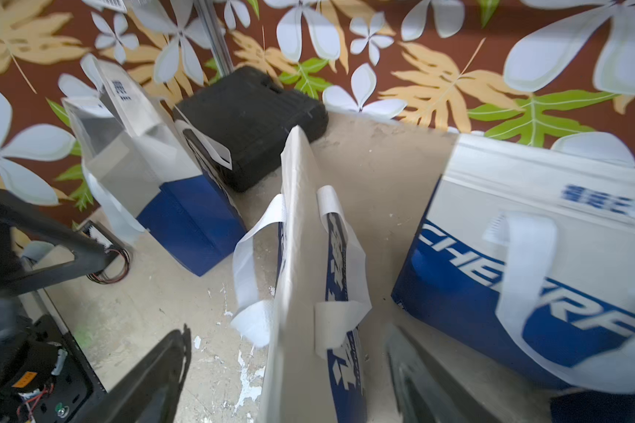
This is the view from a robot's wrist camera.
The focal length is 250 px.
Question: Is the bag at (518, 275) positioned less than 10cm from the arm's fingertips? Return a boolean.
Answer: false

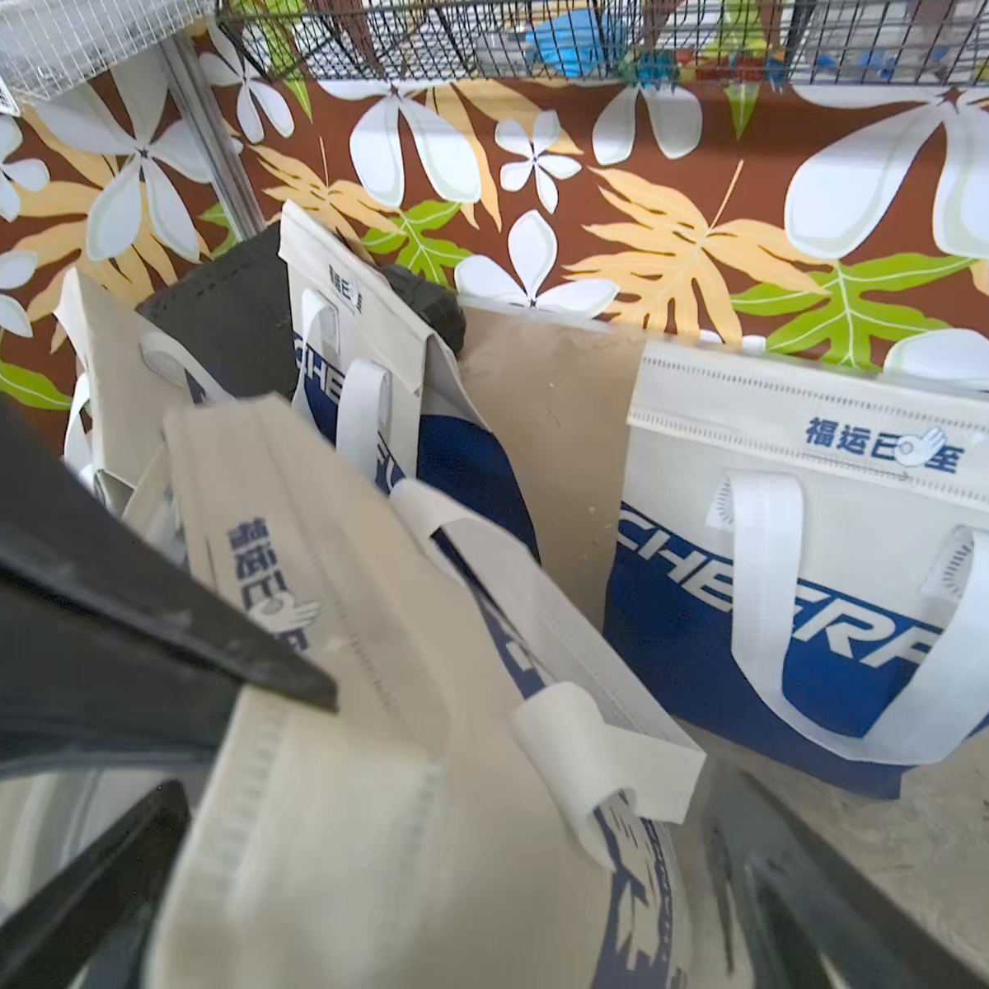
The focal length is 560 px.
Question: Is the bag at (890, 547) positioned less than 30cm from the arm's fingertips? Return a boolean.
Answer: true

